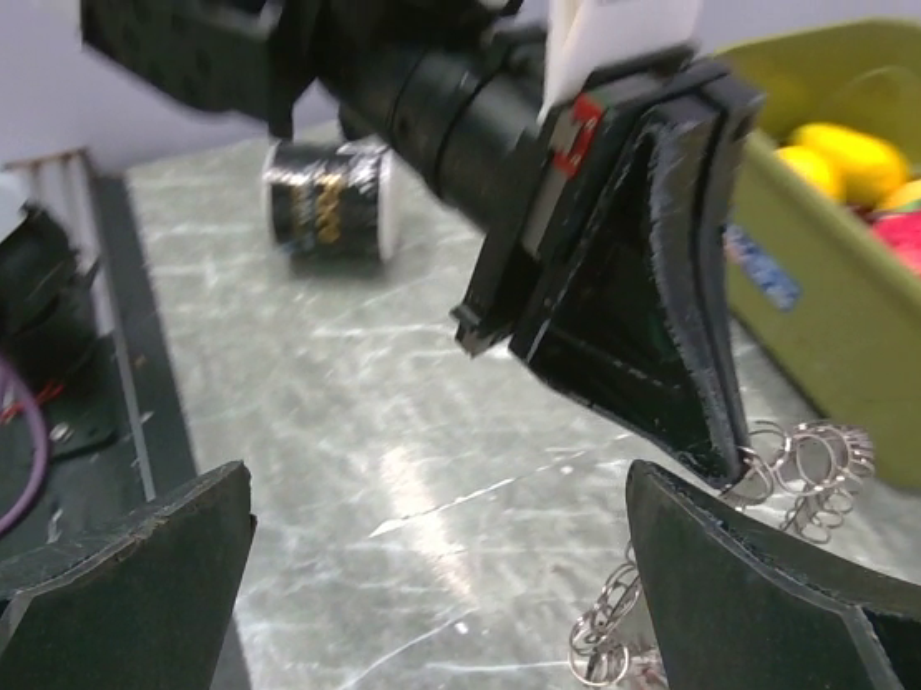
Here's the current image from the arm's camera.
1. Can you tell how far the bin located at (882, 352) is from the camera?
17.0 inches.
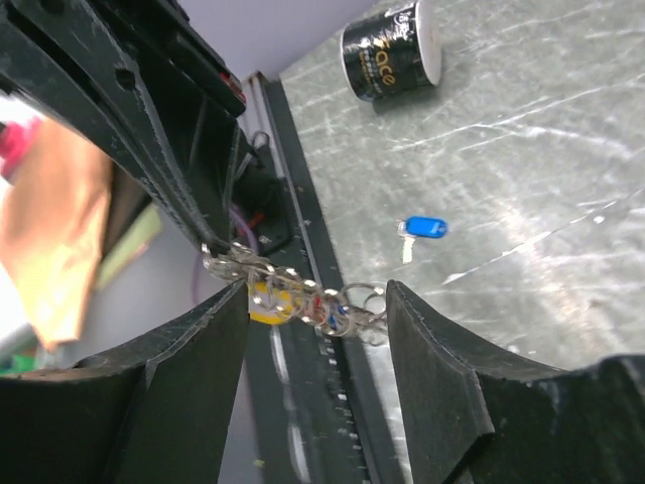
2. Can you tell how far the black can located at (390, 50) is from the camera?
18.4 inches.
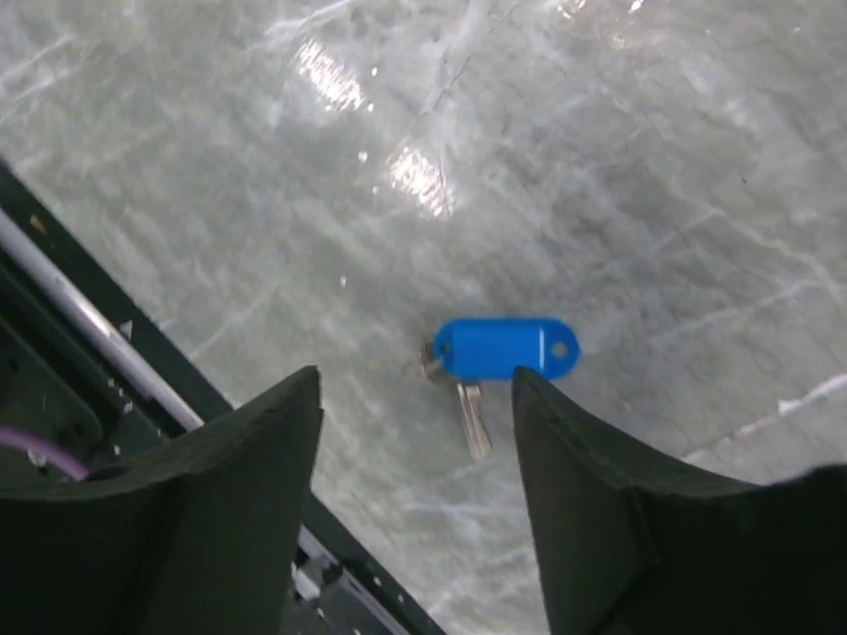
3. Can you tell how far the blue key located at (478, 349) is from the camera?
6.9 inches.
